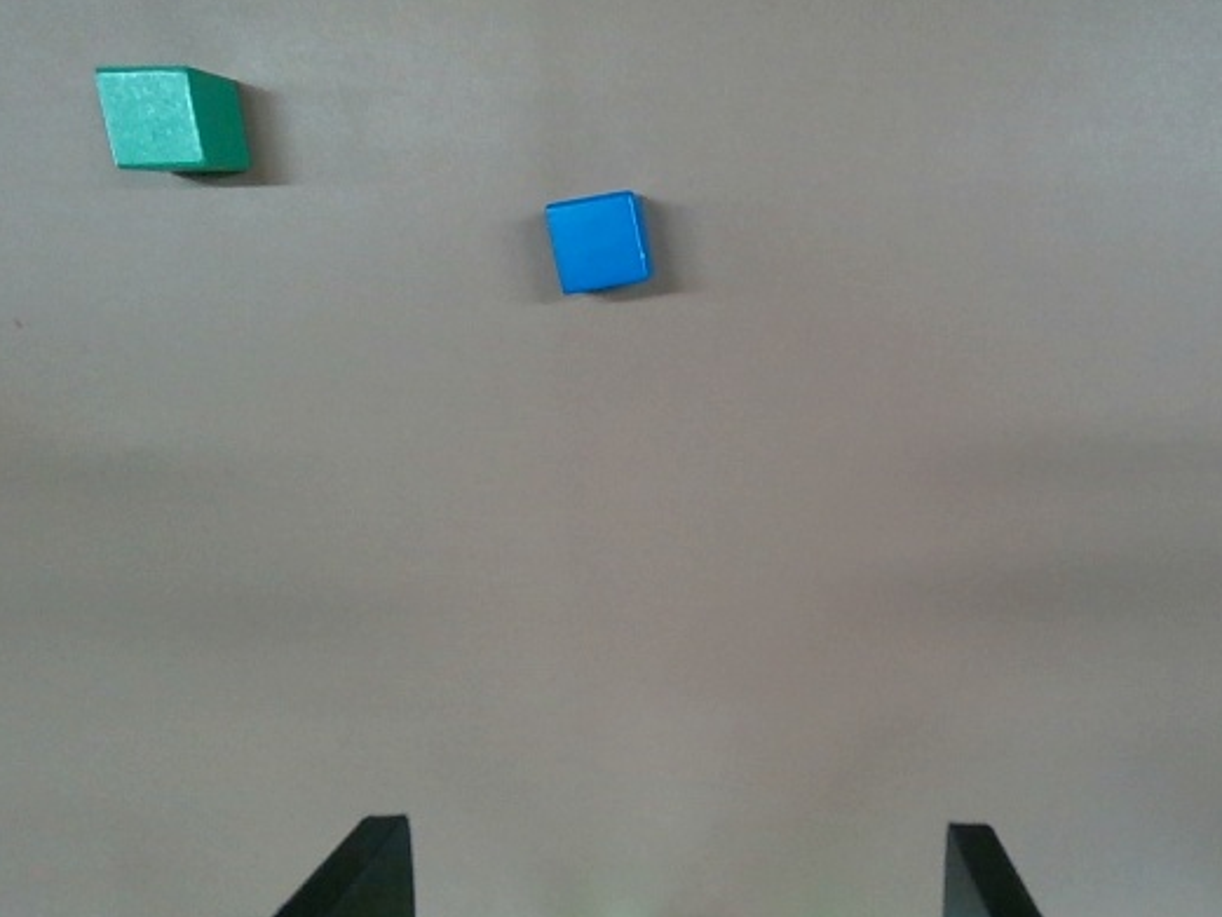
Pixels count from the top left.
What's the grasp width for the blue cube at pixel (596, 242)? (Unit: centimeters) around 5 cm
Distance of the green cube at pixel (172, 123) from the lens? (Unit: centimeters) around 48 cm
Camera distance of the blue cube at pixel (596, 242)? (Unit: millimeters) around 509 mm
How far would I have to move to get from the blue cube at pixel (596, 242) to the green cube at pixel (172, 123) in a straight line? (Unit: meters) around 0.23 m
